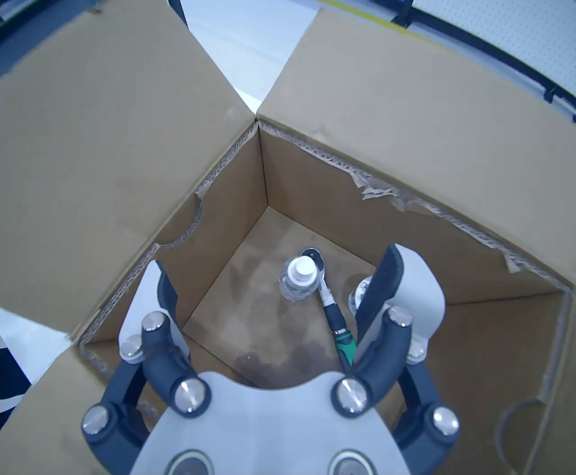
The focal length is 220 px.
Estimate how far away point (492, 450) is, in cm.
14.0
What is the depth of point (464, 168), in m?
0.149
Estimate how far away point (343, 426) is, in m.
0.054
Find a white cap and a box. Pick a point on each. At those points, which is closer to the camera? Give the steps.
White cap: pixel (303, 271), depth: about 20.7 cm
Box: pixel (132, 155), depth: about 14.2 cm
Compare the depths: 14.2 < 20.7
Closer: box
